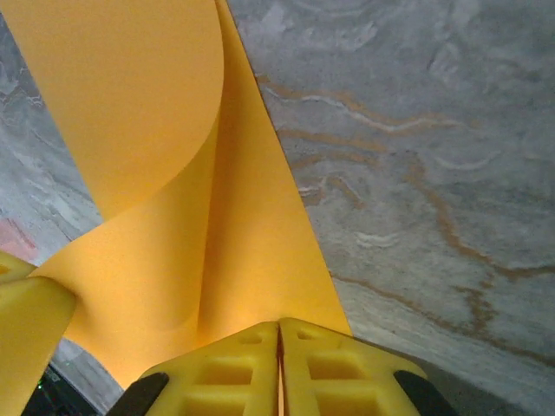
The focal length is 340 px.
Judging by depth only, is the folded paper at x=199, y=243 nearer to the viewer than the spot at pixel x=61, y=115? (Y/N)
Y
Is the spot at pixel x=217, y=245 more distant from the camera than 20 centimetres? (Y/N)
N
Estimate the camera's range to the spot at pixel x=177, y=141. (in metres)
0.091
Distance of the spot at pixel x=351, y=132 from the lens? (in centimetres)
6.1
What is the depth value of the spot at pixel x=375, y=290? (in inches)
2.7
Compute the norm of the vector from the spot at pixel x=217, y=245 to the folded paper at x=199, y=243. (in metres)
0.005
